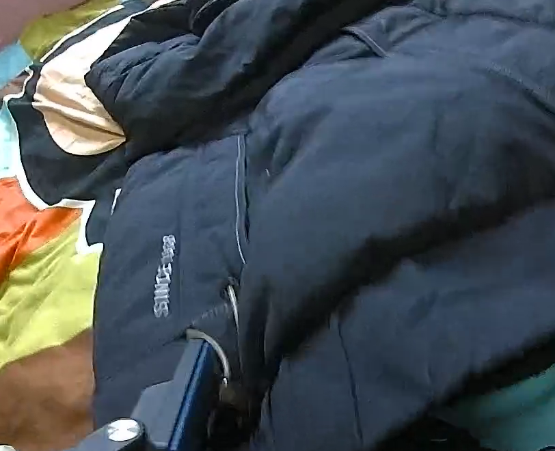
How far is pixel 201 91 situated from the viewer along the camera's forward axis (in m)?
0.327

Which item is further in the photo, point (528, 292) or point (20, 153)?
point (20, 153)

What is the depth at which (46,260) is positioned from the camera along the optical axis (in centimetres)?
34.7

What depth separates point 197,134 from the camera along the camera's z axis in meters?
0.337

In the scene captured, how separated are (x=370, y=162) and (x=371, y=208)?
1.8cm

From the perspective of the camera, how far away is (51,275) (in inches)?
10.32

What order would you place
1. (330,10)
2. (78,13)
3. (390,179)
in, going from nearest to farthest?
(390,179) < (330,10) < (78,13)

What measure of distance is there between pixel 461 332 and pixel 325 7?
11.91 inches

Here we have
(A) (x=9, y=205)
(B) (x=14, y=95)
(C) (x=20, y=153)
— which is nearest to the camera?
(A) (x=9, y=205)

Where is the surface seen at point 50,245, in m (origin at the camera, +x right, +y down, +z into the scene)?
(-0.215, 0.017, 0.353)

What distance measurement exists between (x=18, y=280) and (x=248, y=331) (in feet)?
1.093

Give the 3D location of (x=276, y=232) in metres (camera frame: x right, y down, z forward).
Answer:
(0.000, 0.002, 0.116)

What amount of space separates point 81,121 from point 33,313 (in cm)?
28.9

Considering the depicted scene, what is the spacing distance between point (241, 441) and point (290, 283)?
44mm

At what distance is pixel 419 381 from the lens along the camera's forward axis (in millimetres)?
77

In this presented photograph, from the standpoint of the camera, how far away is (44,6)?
101.1 cm

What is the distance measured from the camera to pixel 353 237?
0.099m

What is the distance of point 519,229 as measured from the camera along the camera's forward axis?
93mm

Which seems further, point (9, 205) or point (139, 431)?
point (9, 205)

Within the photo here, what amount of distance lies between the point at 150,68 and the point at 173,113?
0.247 ft

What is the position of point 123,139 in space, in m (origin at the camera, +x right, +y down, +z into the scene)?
(-0.161, -0.091, 0.410)

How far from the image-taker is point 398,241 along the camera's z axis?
0.314 feet

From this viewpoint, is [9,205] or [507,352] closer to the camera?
[507,352]
